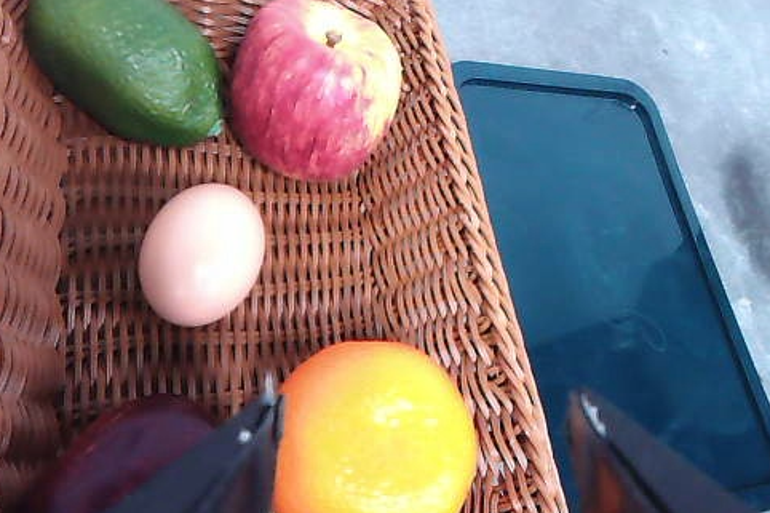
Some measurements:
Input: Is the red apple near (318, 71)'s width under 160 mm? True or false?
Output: true
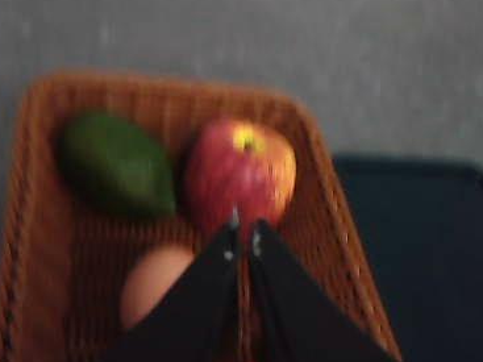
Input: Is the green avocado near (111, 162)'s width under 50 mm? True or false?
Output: false
